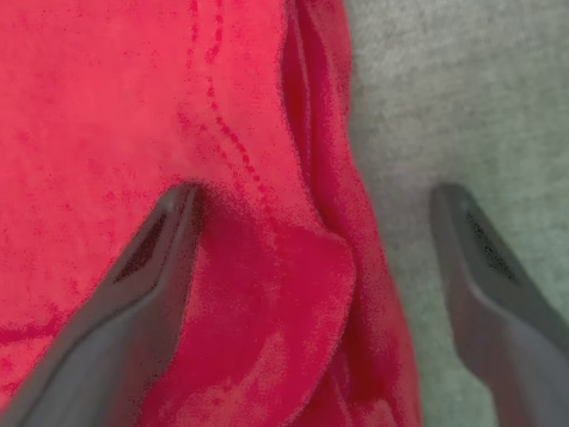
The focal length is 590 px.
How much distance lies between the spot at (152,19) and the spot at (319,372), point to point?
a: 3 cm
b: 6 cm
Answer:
b
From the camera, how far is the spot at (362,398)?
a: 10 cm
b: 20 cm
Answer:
a
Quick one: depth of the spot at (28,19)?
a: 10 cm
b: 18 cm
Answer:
a
